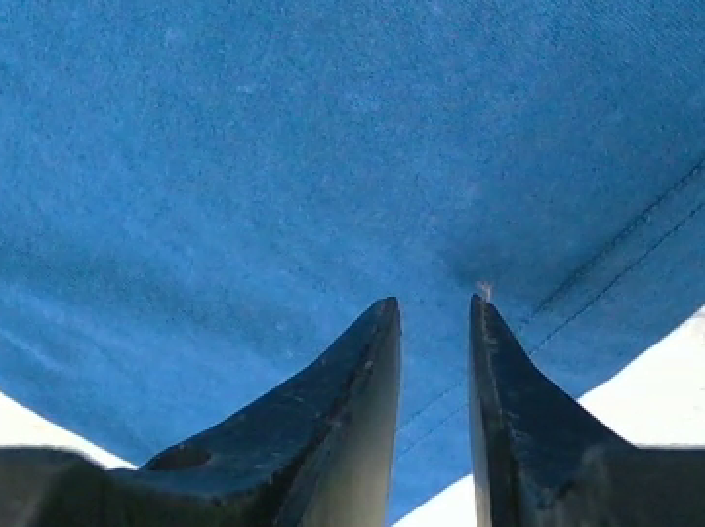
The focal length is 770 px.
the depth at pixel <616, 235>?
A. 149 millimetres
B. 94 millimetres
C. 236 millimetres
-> A.
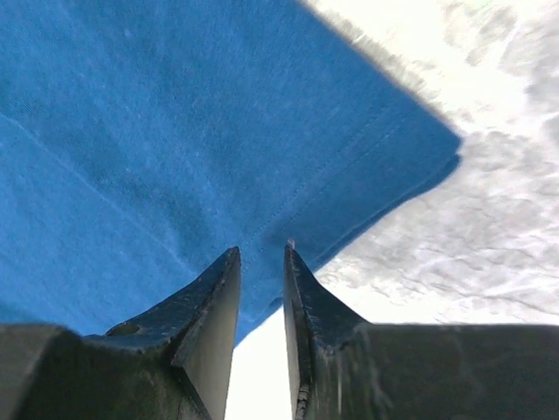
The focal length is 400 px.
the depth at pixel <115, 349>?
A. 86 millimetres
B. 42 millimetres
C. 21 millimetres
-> B.
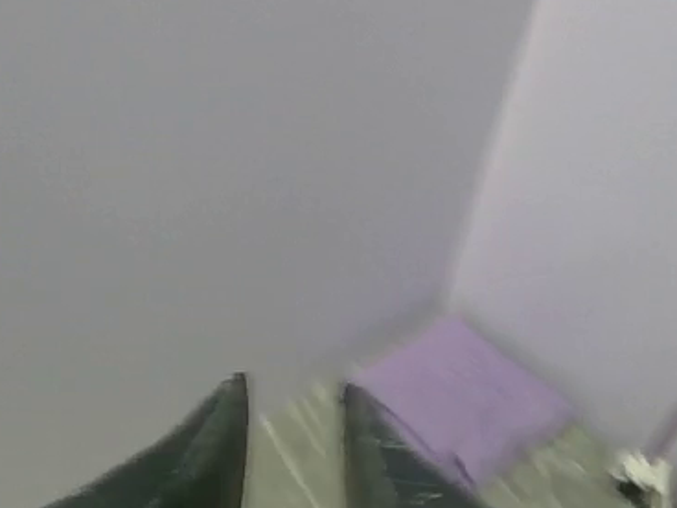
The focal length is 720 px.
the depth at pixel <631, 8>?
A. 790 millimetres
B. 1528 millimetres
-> A.
